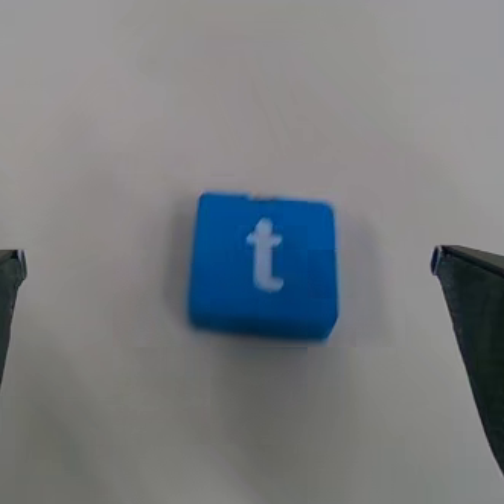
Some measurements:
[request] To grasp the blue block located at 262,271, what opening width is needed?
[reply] I'd say 1.2 inches.
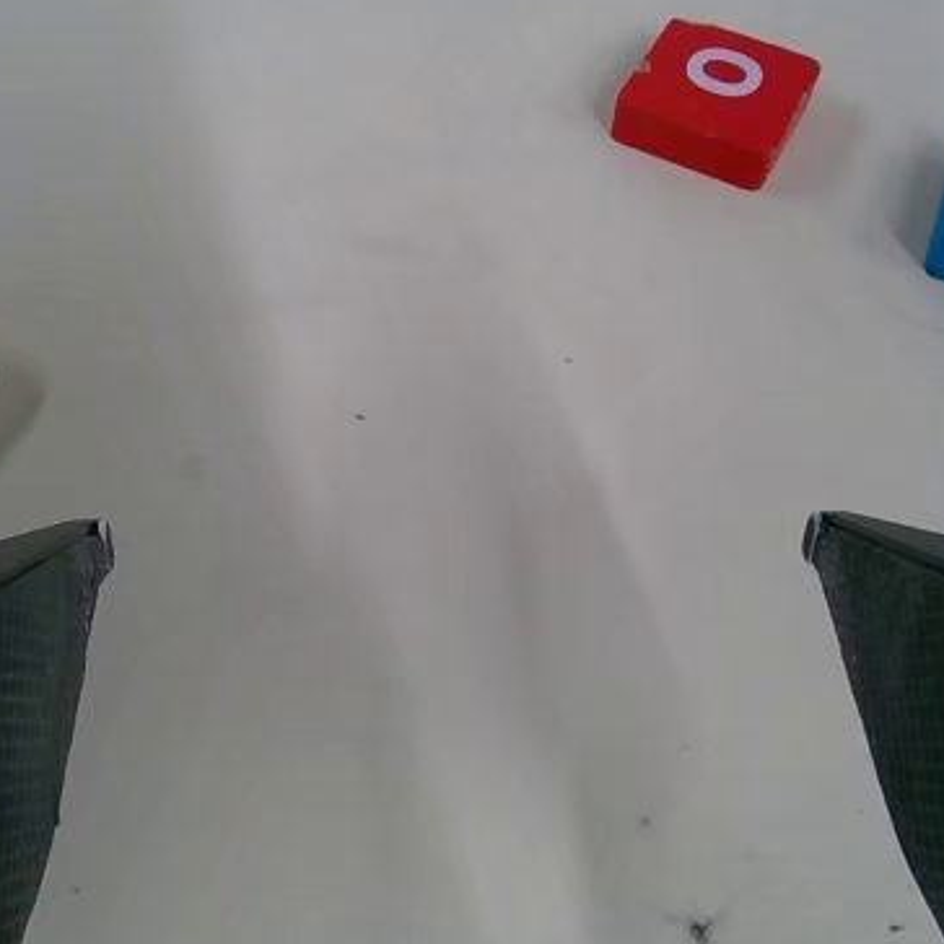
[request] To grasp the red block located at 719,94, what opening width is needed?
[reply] I'd say 1.2 inches.
